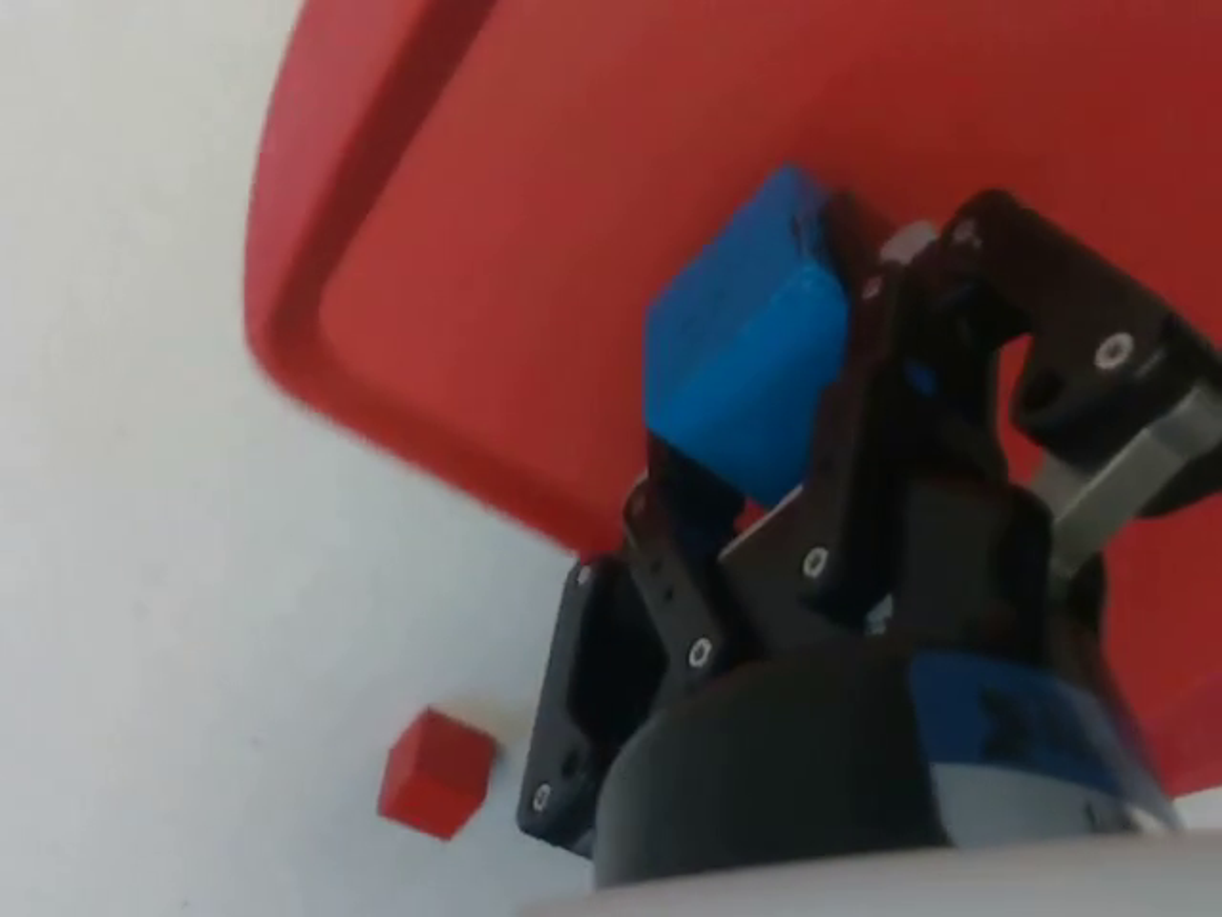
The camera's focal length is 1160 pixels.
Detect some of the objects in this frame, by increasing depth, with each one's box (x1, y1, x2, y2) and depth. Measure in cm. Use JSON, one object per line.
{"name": "red tray", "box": [246, 0, 1222, 724], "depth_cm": 30.0}
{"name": "red cube", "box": [378, 709, 496, 841], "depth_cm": 40.2}

